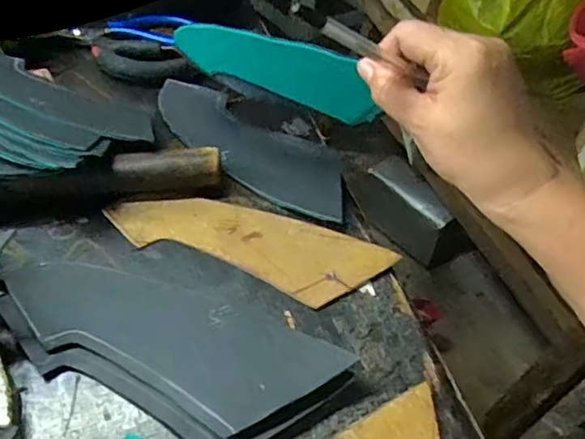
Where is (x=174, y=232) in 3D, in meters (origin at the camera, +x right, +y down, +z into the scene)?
(-0.077, 0.008, 0.370)

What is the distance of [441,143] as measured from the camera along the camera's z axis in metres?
0.302

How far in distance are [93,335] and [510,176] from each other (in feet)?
0.786

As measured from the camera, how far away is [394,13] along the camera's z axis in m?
1.251

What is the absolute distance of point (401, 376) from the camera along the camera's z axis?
311mm

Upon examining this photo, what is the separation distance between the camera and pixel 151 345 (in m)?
0.313

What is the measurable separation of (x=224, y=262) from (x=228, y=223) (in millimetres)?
33

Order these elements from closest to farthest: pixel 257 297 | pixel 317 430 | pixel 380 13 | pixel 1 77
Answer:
pixel 317 430 < pixel 257 297 < pixel 1 77 < pixel 380 13

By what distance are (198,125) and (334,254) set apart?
161 millimetres

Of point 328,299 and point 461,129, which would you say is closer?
point 461,129

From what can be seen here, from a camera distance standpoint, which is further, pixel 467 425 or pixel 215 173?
pixel 215 173

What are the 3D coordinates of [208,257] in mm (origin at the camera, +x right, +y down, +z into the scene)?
(-53, 24, 360)

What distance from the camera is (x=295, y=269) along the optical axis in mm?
356

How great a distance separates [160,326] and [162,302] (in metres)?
0.017

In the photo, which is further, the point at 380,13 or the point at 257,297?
the point at 380,13

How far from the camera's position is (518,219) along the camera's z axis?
29.7cm

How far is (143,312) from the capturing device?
329 millimetres

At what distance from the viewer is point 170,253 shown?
0.360 m

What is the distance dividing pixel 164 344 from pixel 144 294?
0.038 meters

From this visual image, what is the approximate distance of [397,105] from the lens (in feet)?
1.017

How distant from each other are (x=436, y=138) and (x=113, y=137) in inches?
8.42

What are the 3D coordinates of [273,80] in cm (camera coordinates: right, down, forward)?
(-1.3, -9.4, 38.4)

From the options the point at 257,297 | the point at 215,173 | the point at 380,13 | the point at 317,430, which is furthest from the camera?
the point at 380,13
